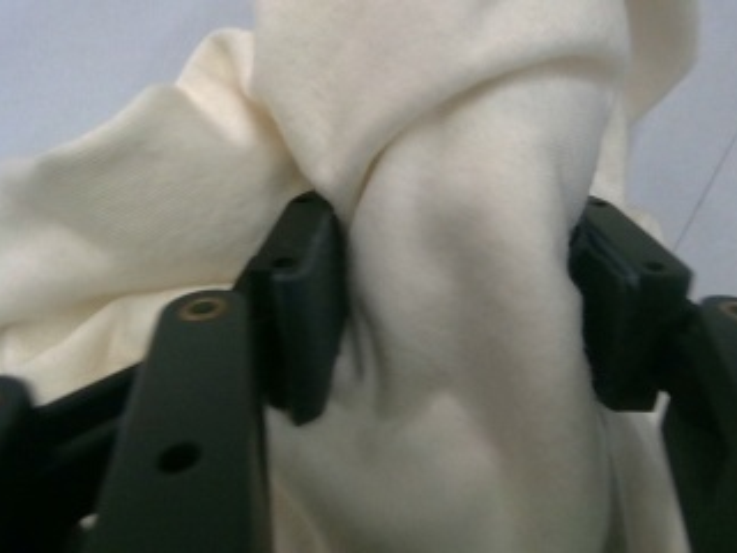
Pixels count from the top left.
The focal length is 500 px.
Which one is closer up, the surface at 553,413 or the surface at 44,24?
surface at 553,413
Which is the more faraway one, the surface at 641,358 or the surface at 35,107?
surface at 35,107
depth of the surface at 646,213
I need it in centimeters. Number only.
12.3
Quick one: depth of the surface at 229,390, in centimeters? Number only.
6.4
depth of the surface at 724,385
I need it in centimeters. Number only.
6.2
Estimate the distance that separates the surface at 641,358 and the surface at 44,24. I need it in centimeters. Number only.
14.4
